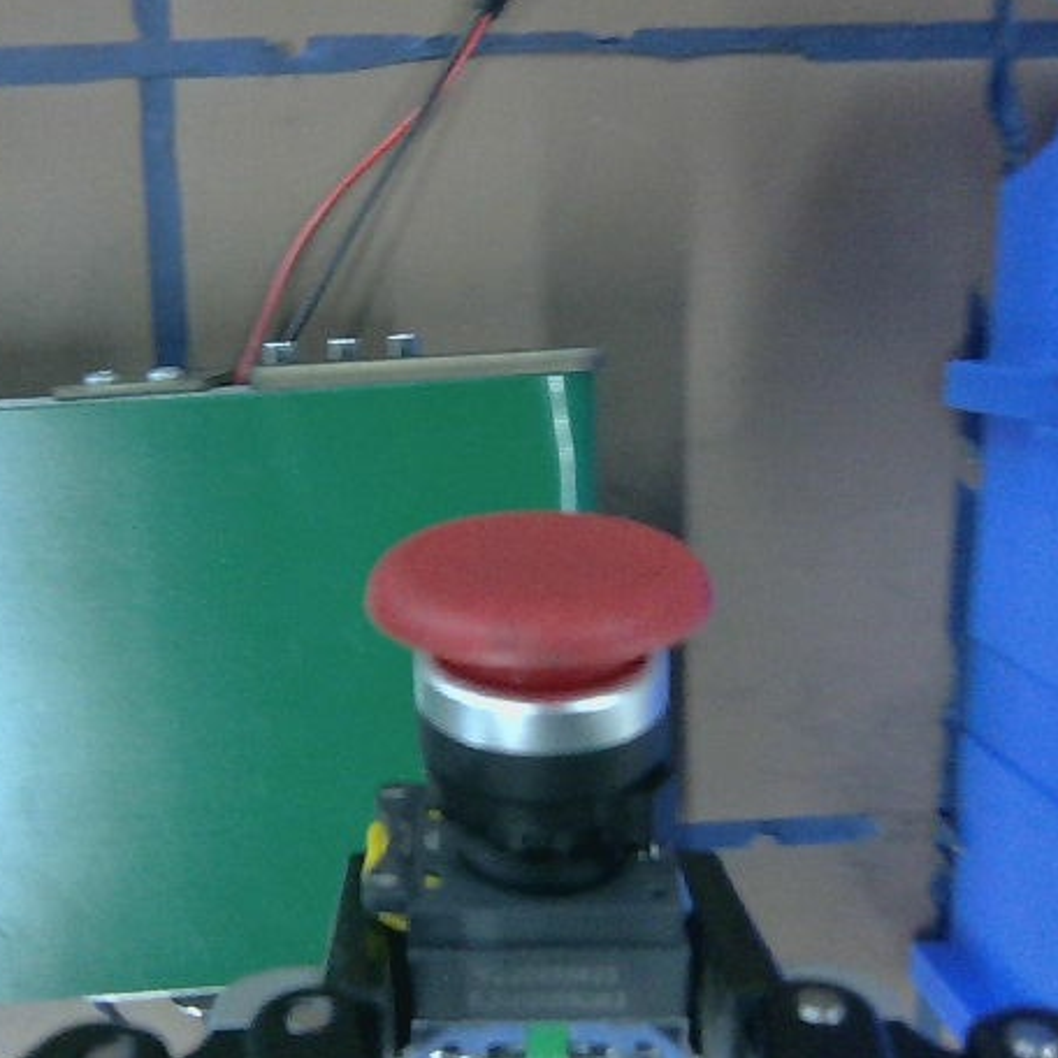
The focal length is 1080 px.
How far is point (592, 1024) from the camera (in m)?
0.13
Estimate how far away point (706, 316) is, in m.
0.32
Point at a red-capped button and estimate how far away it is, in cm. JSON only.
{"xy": [532, 604], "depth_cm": 12.8}
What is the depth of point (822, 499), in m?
0.33
